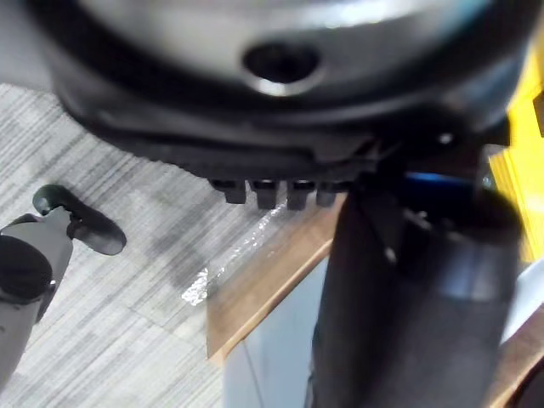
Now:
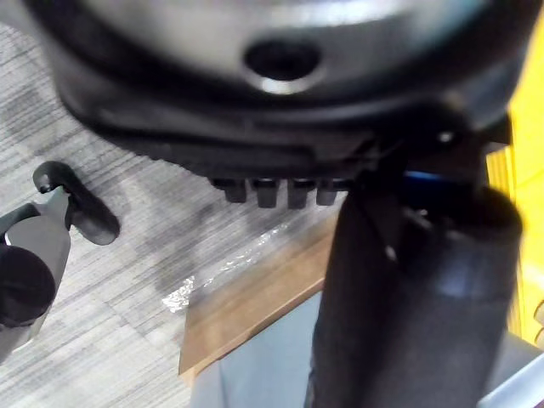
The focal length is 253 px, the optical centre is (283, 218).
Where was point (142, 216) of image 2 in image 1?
[144, 221]
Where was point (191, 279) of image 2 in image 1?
[204, 271]
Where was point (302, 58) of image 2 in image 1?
on the gripper
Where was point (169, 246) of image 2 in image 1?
[176, 245]
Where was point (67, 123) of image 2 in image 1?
[52, 146]
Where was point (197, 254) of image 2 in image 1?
[204, 247]
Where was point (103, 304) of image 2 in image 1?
[127, 310]
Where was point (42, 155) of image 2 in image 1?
[37, 180]
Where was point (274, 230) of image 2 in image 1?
[273, 211]
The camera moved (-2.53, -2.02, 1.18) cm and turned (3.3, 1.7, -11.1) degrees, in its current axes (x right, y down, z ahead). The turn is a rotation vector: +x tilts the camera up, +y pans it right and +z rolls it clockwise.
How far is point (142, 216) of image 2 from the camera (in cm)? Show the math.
Same point in image 1: (144, 221)
Lens distortion: small
Without the rotation = (144, 221) rotated by (-3.3, -1.7, 11.1) degrees = (135, 208)
Disparity in y = 208 − 216 = -8 px, too small to triangulate
Estimated depth ≈ 61.3 cm
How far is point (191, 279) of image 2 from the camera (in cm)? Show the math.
Same point in image 1: (204, 271)
Lens distortion: small
Without the rotation = (204, 271) rotated by (-3.3, -1.7, 11.1) degrees = (184, 270)
Disparity in y = 270 − 279 = -9 px, too small to triangulate
Estimated depth ≈ 72.7 cm
